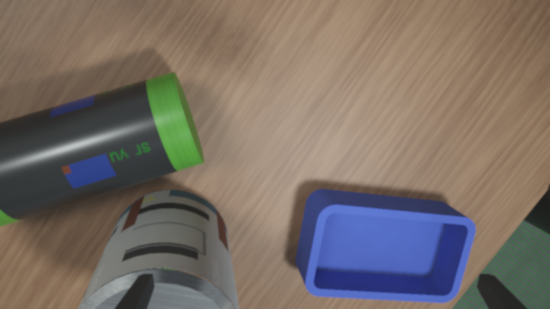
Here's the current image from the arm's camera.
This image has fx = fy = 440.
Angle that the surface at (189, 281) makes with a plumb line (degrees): 45
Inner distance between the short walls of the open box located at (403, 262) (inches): 3.9
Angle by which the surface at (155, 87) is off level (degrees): 57
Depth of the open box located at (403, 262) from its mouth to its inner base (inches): 1.0
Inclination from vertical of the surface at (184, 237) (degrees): 0
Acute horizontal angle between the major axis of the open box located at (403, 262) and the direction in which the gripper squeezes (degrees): 10
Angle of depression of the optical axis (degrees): 73
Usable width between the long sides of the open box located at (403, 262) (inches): 2.1
